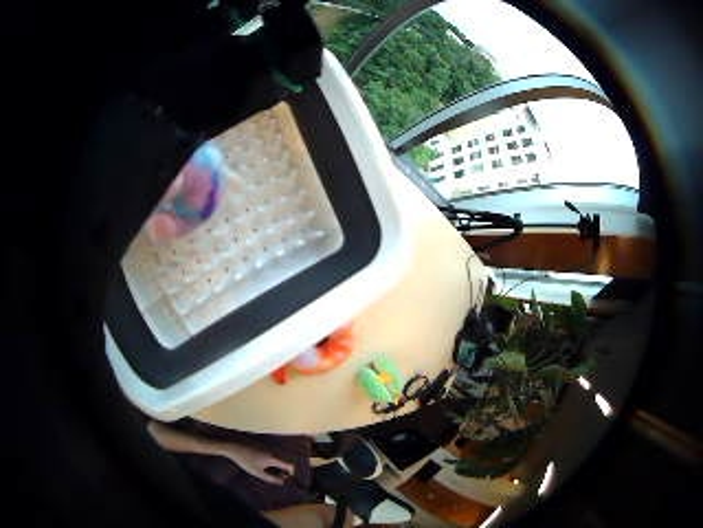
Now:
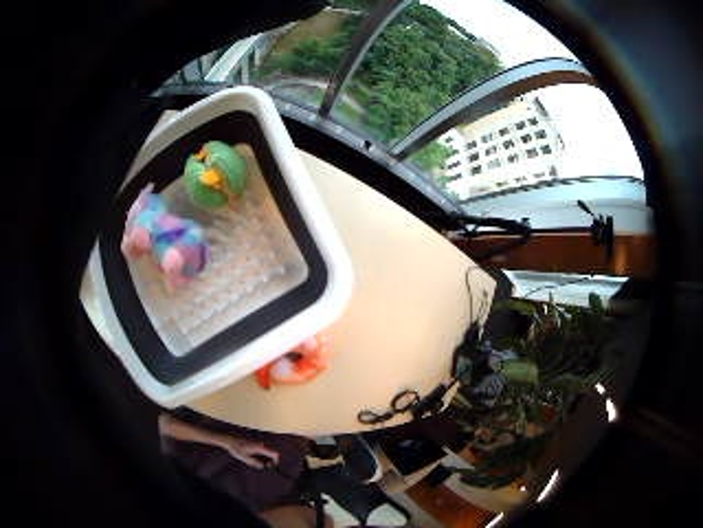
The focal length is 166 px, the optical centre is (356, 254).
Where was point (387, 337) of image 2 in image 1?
[402, 318]
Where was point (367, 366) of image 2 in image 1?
[386, 349]
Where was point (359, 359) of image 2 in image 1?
[378, 342]
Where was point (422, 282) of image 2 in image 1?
[428, 265]
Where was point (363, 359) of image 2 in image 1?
[382, 342]
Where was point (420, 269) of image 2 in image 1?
[426, 252]
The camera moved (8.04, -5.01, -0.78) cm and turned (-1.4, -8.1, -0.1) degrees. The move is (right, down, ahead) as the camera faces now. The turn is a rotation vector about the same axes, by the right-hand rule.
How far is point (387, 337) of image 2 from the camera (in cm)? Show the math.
In image 1: (402, 318)
Lens distortion: small
With the camera's turn undone = (402, 318) rotated by (1.4, 8.1, 0.1) degrees = (428, 317)
Parallax in x = 428 - 387 = 41 px
Pixels from centre = 428 - 356 = 72 px
Depth = (focal length * move right - pixels from centre * move ahead) / parallax = (166 * 8.04 - 72 * (-0.78)) / 41 = (1334.64 - (-56.16)) / 41 = 1390.8 / 41 = 33.9 cm
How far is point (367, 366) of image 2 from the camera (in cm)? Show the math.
In image 1: (386, 349)
Lens distortion: too large to triangulate
Depth by eye ~ 31.1 cm
